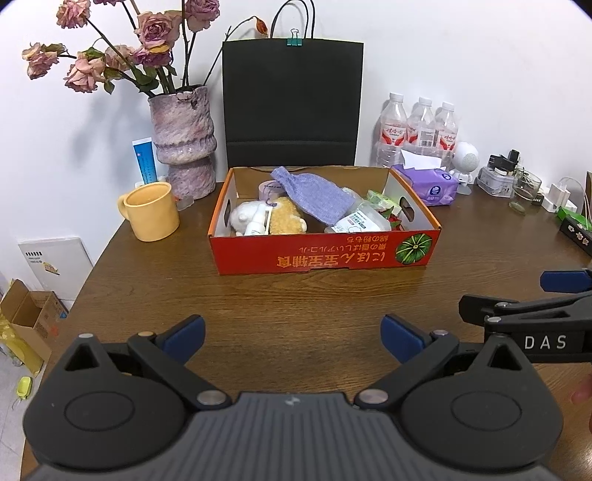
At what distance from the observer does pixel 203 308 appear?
340 millimetres

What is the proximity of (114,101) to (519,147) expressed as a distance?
3.746ft

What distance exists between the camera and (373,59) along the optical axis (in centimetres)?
48.7

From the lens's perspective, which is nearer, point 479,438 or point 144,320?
point 479,438

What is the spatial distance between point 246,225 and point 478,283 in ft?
1.261

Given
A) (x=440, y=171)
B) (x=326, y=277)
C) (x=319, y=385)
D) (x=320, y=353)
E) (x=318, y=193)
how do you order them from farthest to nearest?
(x=440, y=171) → (x=318, y=193) → (x=326, y=277) → (x=320, y=353) → (x=319, y=385)

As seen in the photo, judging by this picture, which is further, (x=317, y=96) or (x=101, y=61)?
(x=317, y=96)

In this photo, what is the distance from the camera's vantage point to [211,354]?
11.27 inches

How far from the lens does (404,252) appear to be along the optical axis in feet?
1.243

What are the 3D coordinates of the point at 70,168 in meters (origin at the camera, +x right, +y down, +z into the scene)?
(-0.638, -0.233, 0.577)

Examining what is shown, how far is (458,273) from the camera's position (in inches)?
15.22

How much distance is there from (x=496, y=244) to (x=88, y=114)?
98.9cm

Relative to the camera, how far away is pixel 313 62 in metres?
0.400

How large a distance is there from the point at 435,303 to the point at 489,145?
590 mm

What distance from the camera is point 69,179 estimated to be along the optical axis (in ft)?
1.960

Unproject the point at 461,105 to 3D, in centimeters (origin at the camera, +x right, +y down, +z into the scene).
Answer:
(43.4, -37.0, 54.3)

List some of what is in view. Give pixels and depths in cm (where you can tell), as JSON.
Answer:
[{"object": "black paper bag", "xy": [292, 104], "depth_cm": 44.7}, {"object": "white spray bottle", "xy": [257, 222], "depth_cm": 40.3}, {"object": "purple knitted cloth", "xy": [315, 196], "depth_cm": 42.7}, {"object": "plush toy", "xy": [287, 218], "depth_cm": 40.2}, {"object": "open cardboard boxes", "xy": [26, 315]}, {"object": "red cardboard box", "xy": [322, 255], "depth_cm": 37.1}]

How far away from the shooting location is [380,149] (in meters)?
0.585
